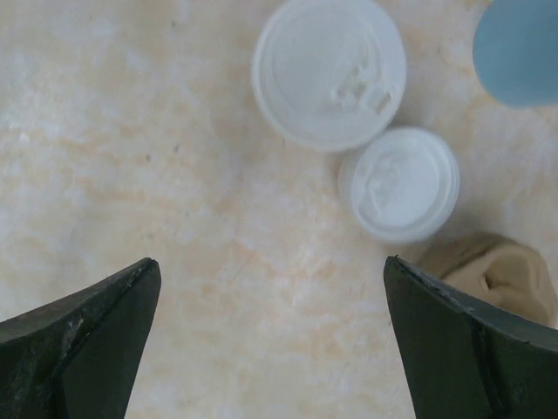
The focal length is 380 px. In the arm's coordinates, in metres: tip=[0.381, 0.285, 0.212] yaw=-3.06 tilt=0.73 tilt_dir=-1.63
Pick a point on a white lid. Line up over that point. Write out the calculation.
White lid: pixel (329, 70)
Where the gripper would land: (249, 204)
Error right in the image ≈ 0.039 m
Error up in the image ≈ 0.090 m
Image right, in the arm's axes = (cos(yaw), sin(yaw)) = (cos(-3.06), sin(-3.06)) = (-0.997, -0.082)
Image up, in the arm's axes = (-sin(yaw), cos(yaw)) = (0.082, -0.997)
Move = error right × image right + error up × image up = 0.039 × (-0.997, -0.082) + 0.090 × (0.082, -0.997) = (-0.032, -0.093) m
Target = tip + move = (0.381, 0.285) + (-0.032, -0.093) = (0.349, 0.192) m
Distance to move = √((-0.032)² + (-0.093)²) = 0.098 m
Already lined up (within 0.02 m)? 0.098 ≥ 0.02, so no
